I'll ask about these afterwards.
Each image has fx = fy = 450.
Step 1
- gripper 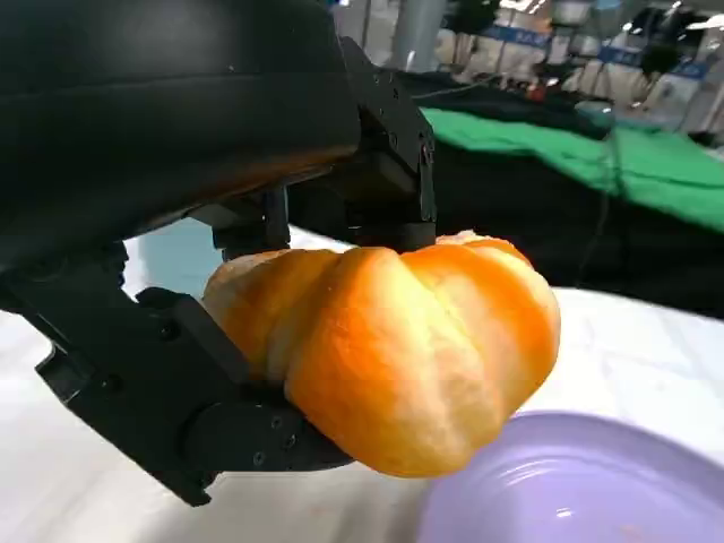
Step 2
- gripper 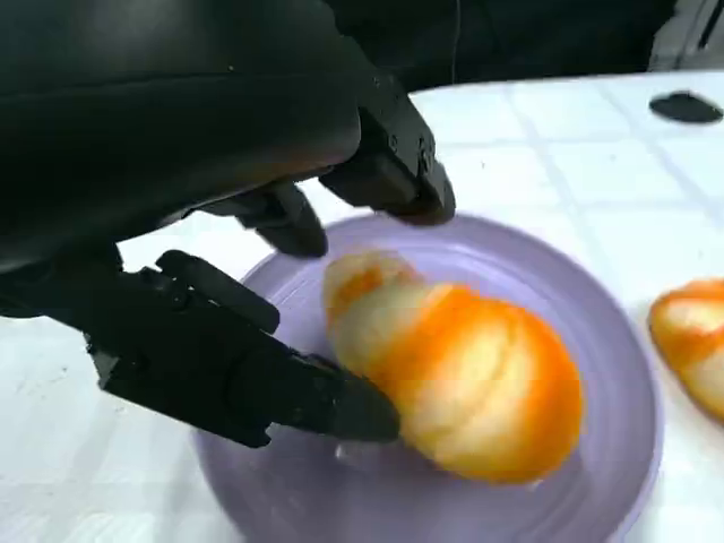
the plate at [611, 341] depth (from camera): 20.3 cm
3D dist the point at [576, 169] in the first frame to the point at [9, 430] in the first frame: 62.5 cm
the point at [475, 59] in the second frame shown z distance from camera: 59.8 cm
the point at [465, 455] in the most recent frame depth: 12.9 cm
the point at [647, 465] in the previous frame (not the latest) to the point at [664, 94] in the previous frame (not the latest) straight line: 618.7 cm
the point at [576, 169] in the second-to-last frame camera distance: 59.0 cm
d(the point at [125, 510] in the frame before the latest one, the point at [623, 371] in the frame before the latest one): 33.1 cm
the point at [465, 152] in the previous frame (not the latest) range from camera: 60.8 cm
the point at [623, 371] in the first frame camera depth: 33.4 cm
